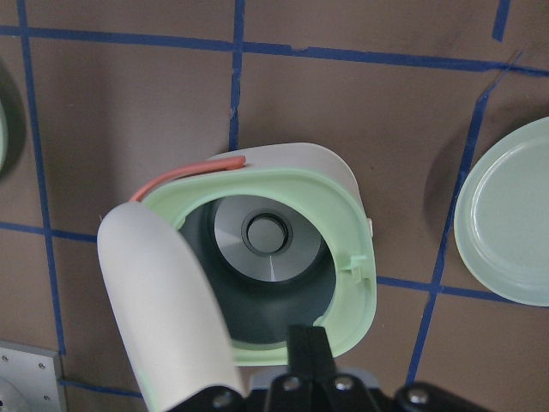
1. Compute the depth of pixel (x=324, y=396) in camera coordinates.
About 10.8 cm.
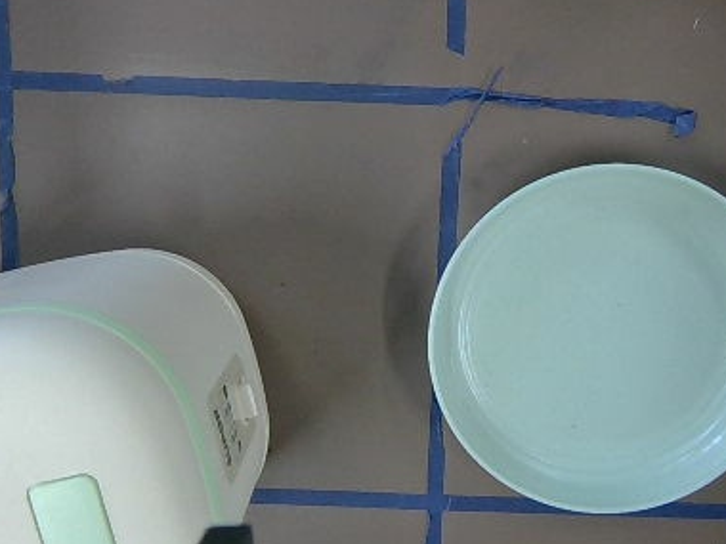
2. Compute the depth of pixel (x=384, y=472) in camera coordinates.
About 53.5 cm.
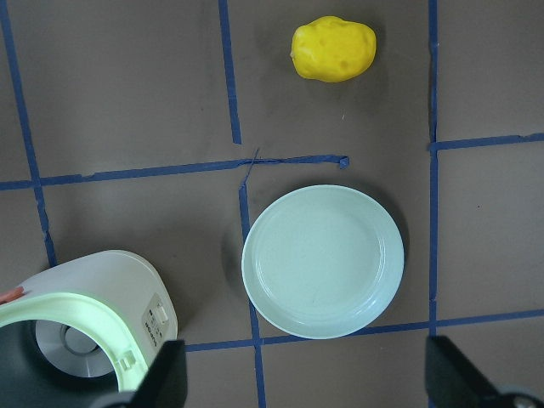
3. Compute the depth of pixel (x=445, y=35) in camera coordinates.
About 45.5 cm.
